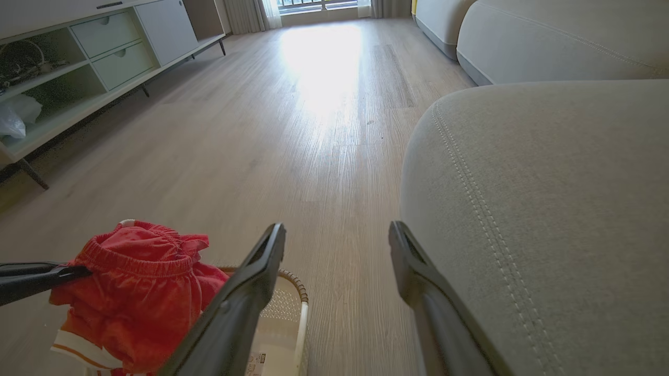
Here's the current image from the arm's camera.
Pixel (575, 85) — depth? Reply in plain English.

It's roughly 33.6 centimeters from the lens.

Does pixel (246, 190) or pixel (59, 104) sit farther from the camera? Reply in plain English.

That would be pixel (59, 104).

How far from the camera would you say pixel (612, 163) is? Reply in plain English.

The depth is 21.1 centimeters.

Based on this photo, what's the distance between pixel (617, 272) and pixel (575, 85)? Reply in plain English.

30.5 centimeters or so.

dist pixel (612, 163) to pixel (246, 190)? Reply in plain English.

That's roughly 78.6 centimeters.

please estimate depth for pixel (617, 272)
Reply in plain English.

Around 15.1 centimeters.

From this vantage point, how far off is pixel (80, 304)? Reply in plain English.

I'd say 24.3 centimeters.

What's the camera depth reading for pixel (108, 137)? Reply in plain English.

It's roughly 122.9 centimeters from the lens.

